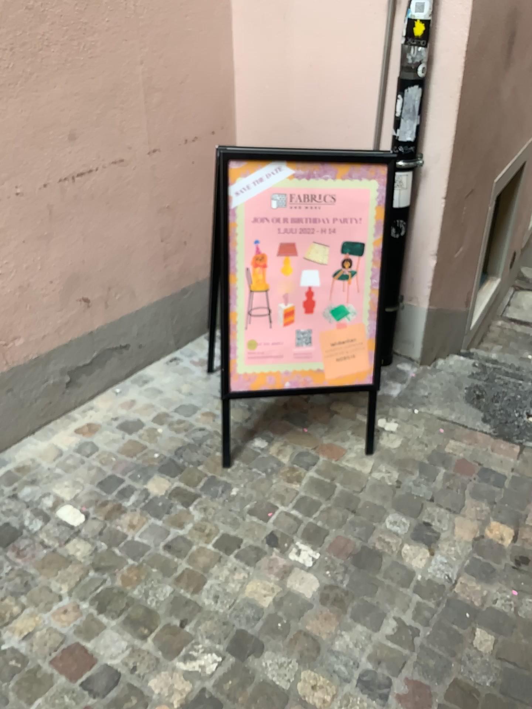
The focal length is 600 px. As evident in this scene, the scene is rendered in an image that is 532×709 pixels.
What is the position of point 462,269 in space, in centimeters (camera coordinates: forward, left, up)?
(324, -107, 42)

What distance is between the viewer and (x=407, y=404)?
277 centimetres

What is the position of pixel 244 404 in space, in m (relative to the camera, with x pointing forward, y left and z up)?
(2.53, 0.09, -0.24)

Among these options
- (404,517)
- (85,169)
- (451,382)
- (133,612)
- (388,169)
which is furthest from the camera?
(451,382)

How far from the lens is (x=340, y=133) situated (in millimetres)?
2695

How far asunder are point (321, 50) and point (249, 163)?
837 millimetres

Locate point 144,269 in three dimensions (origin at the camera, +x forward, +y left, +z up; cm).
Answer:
(267, 54, 35)

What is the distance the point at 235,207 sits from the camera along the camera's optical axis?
6.84ft

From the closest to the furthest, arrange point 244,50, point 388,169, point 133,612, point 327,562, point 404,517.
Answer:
point 133,612 < point 327,562 < point 404,517 < point 388,169 < point 244,50

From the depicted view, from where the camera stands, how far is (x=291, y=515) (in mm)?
2062

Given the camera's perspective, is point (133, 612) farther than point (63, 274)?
No

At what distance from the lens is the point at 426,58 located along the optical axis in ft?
7.54

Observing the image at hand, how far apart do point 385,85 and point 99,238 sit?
4.37 ft

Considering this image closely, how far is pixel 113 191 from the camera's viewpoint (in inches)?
93.6

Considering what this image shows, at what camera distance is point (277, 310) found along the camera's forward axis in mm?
2199

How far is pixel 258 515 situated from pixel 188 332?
4.30ft

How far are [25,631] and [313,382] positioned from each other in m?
1.24

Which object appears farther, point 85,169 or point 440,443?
point 440,443

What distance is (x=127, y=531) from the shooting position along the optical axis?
76.7 inches

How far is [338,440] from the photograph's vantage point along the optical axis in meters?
2.47

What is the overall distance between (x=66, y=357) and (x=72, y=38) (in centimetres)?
116

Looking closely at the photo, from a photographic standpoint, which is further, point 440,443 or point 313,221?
point 440,443

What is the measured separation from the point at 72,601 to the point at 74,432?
0.81m
